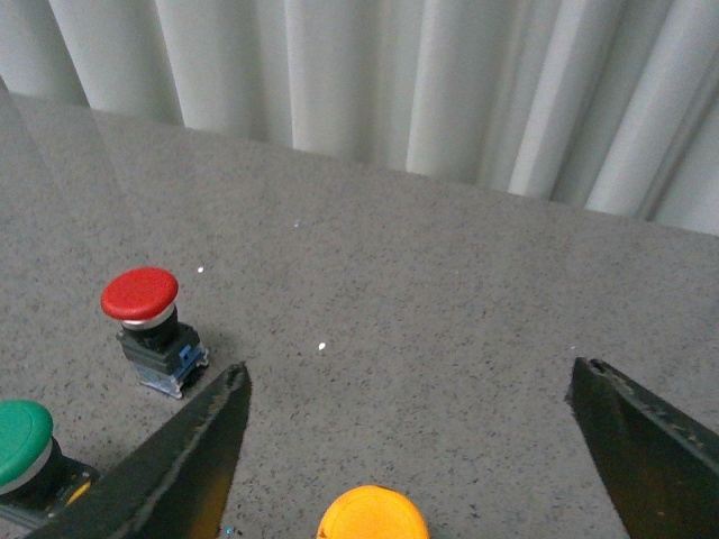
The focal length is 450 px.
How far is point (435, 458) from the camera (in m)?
0.250
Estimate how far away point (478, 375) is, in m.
0.294
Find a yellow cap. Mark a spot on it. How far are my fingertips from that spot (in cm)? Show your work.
Where the fingertips would meet: pixel (395, 375), depth ≈ 10.0 cm
Yellow cap: pixel (371, 515), depth ≈ 15.4 cm
Ahead = object depth - fingertip depth = 15.4 - 10.0 = 5.4 cm
Right of the fingertips ≈ -0.4 cm
Down from the fingertips ≈ 6.1 cm
Straight-line distance = √(ahead² + right² + down²) = √(5.4² + (-0.4)² + 6.1²) = 8.2 cm
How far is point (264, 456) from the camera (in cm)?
24.8
